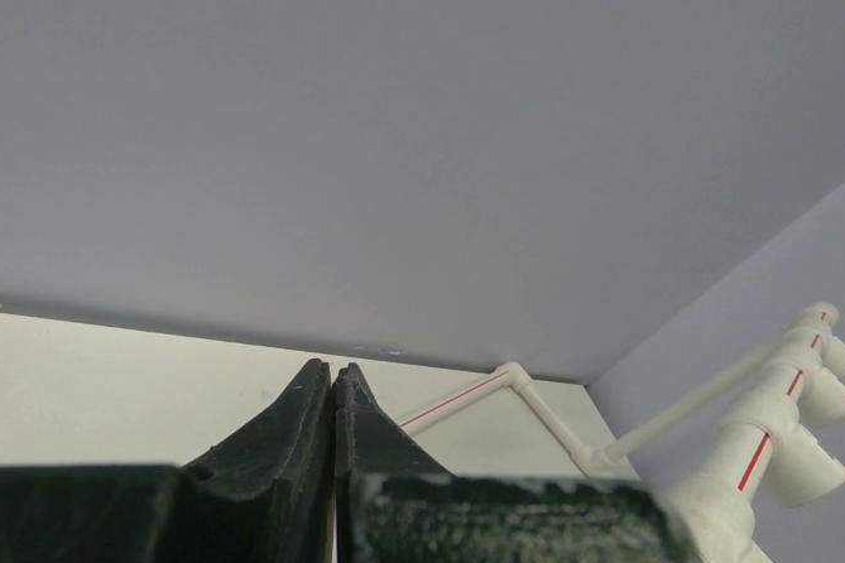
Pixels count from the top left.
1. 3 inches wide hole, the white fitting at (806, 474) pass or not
yes
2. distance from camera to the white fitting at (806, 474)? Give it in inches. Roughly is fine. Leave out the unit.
11
